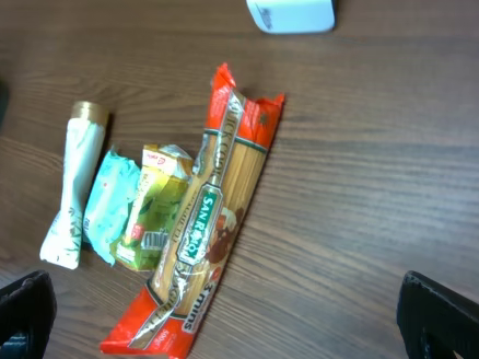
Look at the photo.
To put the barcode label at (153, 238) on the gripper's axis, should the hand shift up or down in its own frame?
down
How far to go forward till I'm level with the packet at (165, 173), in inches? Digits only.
10.3
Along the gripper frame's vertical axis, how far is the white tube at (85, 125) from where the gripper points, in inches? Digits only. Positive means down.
3.0
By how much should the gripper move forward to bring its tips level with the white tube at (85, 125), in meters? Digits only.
0.362
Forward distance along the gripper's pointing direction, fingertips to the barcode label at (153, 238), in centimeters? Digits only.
24.2
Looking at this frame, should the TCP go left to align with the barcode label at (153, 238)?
Yes
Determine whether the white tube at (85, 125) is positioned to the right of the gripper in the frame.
No
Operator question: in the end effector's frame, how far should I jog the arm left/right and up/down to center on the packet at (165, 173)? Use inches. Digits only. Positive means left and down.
(2.5, 3.8)
